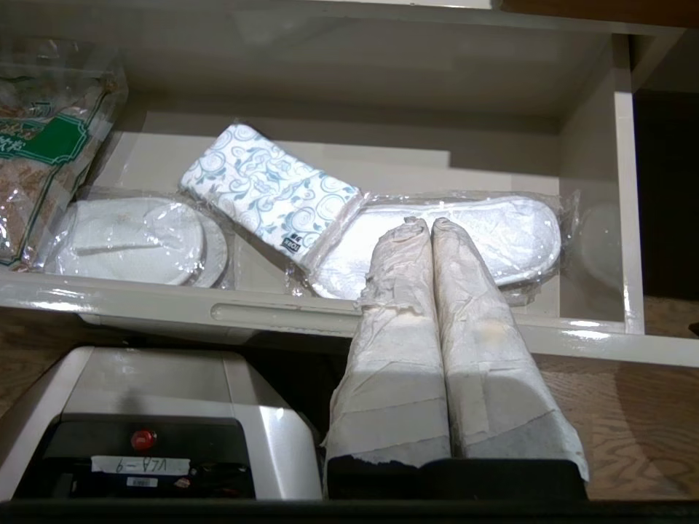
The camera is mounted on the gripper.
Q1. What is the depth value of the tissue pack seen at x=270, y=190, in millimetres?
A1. 504 mm

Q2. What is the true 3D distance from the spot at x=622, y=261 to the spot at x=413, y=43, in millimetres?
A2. 279 mm

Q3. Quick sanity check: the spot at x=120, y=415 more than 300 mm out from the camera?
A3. Yep

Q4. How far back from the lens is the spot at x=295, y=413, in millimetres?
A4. 634 mm

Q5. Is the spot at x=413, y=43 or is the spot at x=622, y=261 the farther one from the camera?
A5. The spot at x=413, y=43

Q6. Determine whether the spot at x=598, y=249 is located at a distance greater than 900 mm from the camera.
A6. Nope

